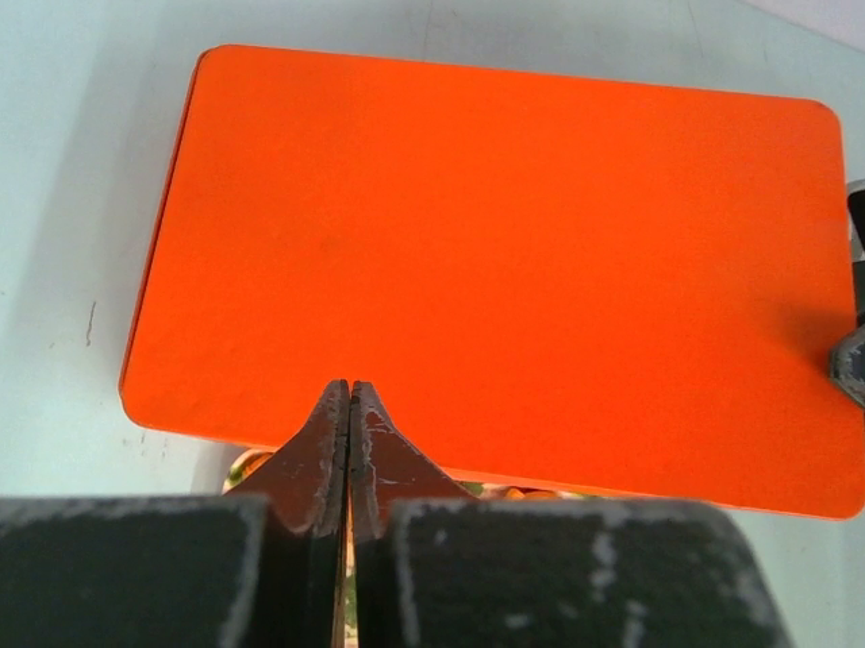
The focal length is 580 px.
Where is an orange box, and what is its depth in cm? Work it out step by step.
Location: (538, 249)
Edges: (156, 239), (853, 312)
Size in the image = √((853 − 156)² + (312 − 239)²) = 701 px
Real size ≈ 31.6 cm
Depth = focal length × real size ÷ size in the image = 580 × 31.6 ÷ 701 = 26.1 cm
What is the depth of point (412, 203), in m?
0.271
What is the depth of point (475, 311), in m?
0.257
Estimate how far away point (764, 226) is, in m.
0.267
